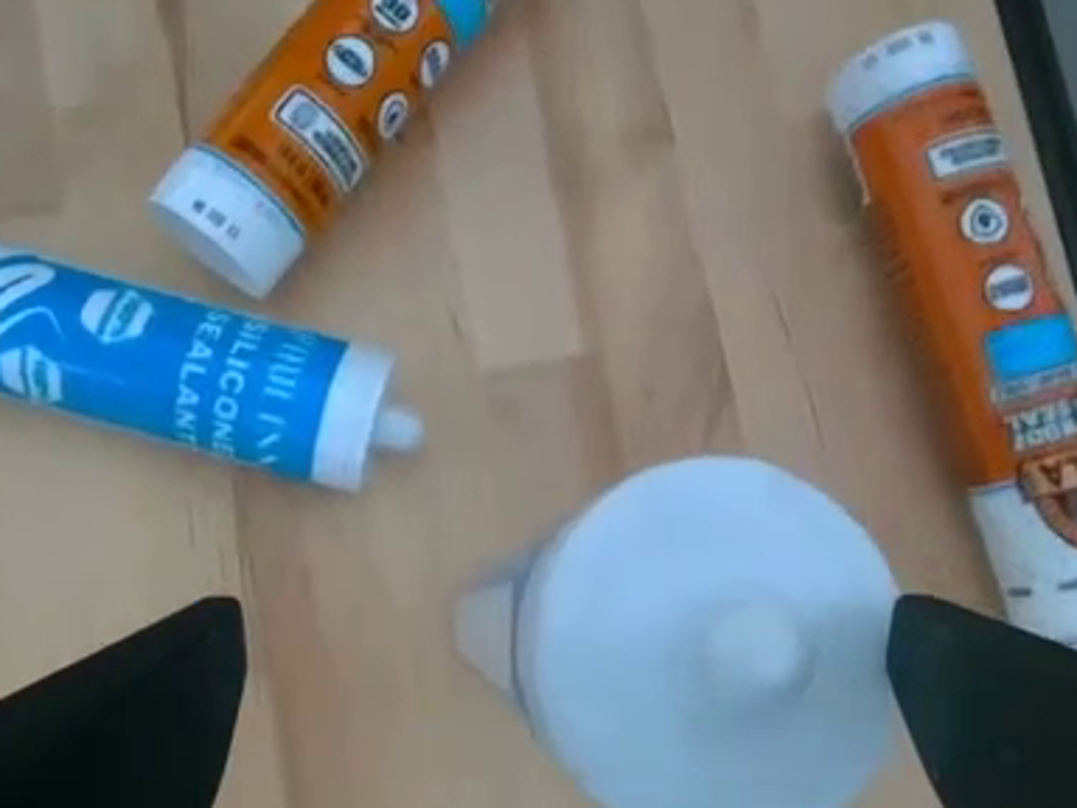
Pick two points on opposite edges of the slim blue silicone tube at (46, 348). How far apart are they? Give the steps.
True span ≈ 4.3 cm
Edges: (32, 401), (68, 268)
Apparent span = √((68 − 32)² + (401 − 268)²) = 138 px
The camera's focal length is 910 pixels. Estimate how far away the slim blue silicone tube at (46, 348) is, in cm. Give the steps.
Distance from the camera = focal length × true span / apparent span = 910 × 4.3 / 138 = 28.4 cm
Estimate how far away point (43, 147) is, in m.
0.332
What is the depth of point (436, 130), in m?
0.347
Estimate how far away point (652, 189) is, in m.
0.352
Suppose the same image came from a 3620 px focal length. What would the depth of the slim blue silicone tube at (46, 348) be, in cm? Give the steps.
Distance from the camera = focal length × true span / apparent span = 3620 × 4.3 / 138 = 112.8 cm
